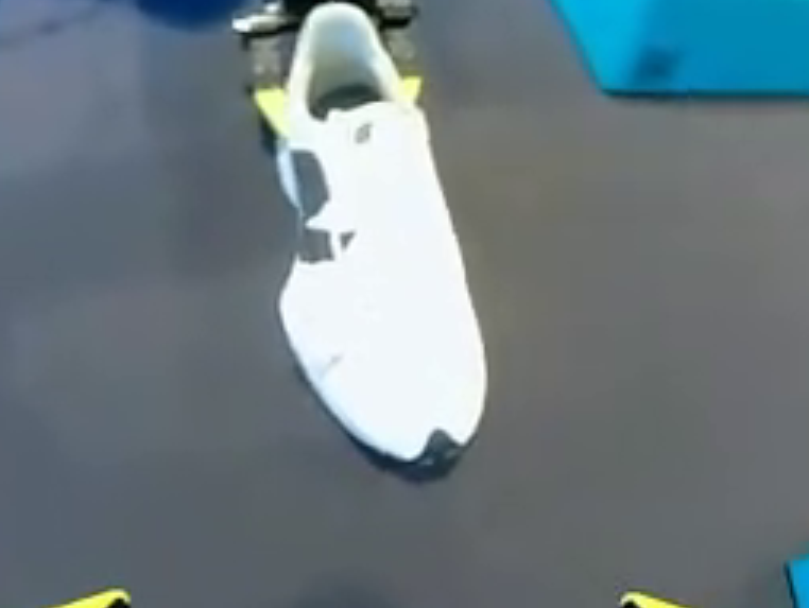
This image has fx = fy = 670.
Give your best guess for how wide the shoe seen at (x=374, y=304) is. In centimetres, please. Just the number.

9

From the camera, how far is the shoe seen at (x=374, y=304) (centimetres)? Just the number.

36

